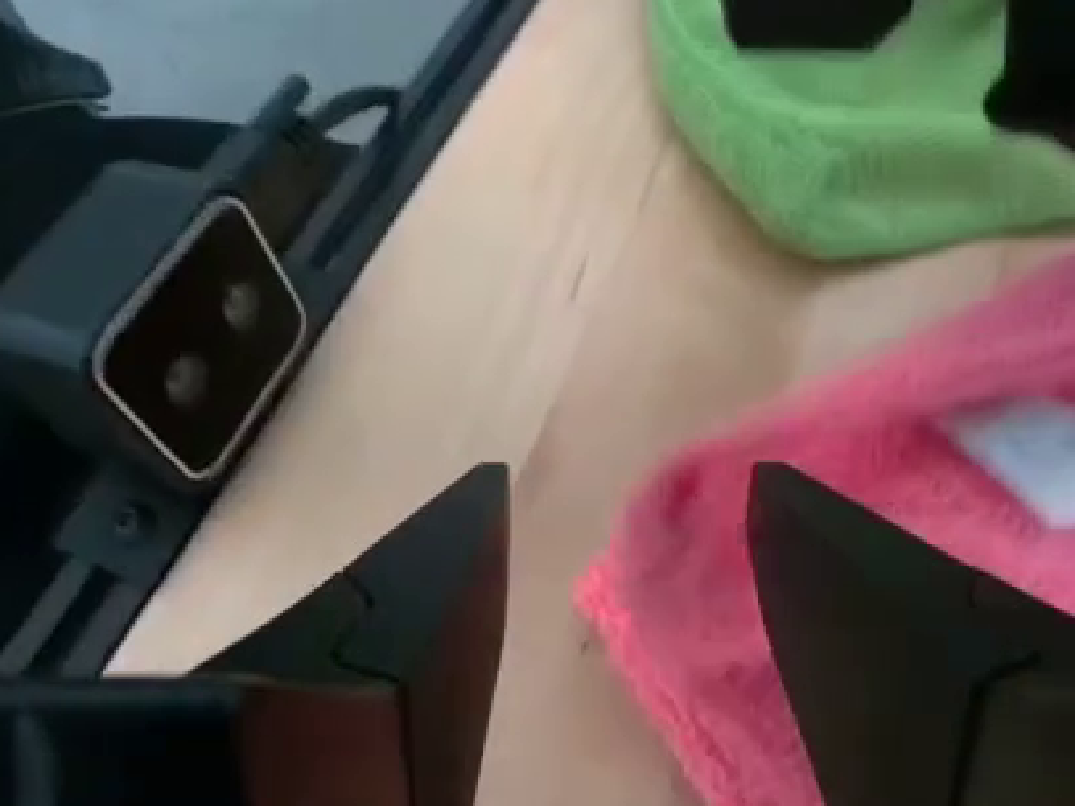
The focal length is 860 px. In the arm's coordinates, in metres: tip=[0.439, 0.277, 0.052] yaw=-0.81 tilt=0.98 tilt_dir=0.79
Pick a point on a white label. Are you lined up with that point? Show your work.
White label: at (1057, 455)
Spot straight below the gripper: (633, 622)
Offset right in the picture ≈ 0.076 m
Offset up in the picture ≈ 0.025 m
Picture right, in the arm's axes = (cos(yaw), sin(yaw)) = (cos(-0.81), sin(-0.81)) = (0.689, -0.724)
Picture up, in the arm's axes = (-sin(yaw), cos(yaw)) = (0.724, 0.689)
Move = offset right * picture right + offset up * picture up = 0.076 * (0.689, -0.724) + 0.025 * (0.724, 0.689) = (0.070, -0.038) m
Target = tip + move = (0.439, 0.277) + (0.070, -0.038) = (0.509, 0.239) m
Length of the move = sqrt(0.070^2 + (-0.038)^2) = 0.080 m
Lined up (within 0.02 m)? 0.080 >= 0.02, so no
